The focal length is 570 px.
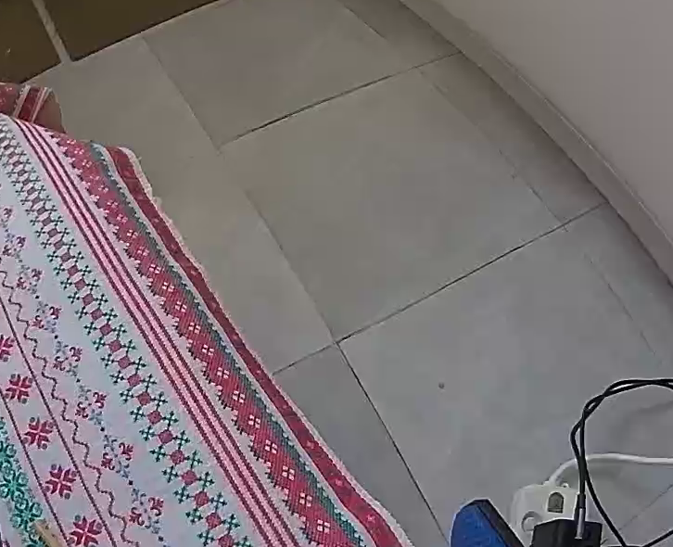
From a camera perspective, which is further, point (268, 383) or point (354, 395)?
point (354, 395)

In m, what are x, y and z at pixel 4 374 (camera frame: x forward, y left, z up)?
(0.265, 0.177, -0.051)

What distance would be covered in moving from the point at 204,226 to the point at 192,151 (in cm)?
12.0

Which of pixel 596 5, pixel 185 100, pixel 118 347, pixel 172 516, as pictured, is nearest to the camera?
pixel 172 516

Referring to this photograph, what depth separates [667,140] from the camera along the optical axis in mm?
462

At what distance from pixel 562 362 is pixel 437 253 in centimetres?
17.5

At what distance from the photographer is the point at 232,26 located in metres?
0.819

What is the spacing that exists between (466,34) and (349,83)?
0.588 feet

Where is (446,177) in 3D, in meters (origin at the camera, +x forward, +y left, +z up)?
(0.660, -0.131, 0.114)

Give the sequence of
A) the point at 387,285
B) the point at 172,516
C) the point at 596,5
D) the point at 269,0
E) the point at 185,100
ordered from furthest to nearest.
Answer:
the point at 269,0
the point at 185,100
the point at 387,285
the point at 596,5
the point at 172,516

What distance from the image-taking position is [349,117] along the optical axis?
70.9 cm

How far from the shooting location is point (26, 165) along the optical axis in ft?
1.119

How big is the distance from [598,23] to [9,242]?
529 millimetres

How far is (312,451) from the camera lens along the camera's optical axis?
27.1 cm

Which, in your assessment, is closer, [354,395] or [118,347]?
[118,347]

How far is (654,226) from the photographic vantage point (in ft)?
1.822

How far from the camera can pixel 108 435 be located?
0.249m

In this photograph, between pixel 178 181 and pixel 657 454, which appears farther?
pixel 178 181

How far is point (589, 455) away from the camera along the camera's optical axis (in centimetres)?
49.5

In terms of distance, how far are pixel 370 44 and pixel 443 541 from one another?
0.650m

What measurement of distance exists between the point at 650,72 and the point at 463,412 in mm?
367

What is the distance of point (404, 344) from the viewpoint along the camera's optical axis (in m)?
0.558

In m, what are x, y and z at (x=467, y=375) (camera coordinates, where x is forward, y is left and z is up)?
(0.541, -0.129, -0.095)
